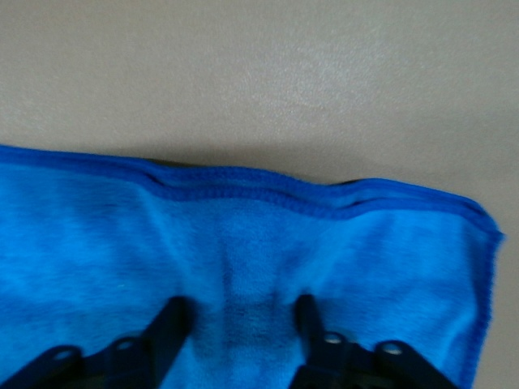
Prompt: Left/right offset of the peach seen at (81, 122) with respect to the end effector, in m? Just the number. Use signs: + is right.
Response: no peach in view

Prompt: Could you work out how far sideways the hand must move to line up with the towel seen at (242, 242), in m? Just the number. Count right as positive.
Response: 0.003

